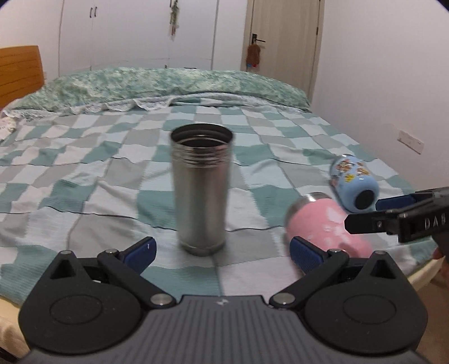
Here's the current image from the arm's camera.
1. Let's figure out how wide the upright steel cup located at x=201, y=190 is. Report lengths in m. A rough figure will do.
Something like 0.06 meters.
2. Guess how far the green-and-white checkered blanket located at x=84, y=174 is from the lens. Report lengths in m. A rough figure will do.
Roughly 0.37 meters from the viewpoint.
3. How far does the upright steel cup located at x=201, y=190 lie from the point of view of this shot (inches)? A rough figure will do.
Looks like 8 inches.
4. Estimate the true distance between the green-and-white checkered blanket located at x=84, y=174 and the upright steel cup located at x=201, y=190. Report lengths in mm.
They're about 323 millimeters apart.
